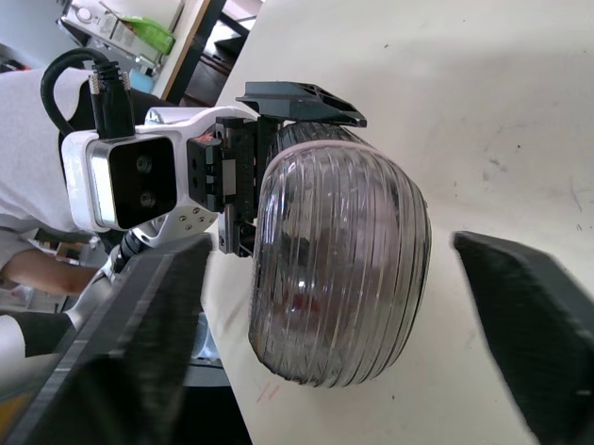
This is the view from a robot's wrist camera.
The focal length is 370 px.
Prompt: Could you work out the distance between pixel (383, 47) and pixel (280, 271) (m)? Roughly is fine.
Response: Straight line: 0.29 meters.

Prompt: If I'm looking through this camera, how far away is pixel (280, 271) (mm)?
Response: Approximately 105 millimeters.

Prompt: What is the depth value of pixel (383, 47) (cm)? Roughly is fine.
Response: Pixel (383, 47) sits about 32 centimeters away.

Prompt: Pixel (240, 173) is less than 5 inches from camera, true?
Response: no

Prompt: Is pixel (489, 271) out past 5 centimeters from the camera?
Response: yes

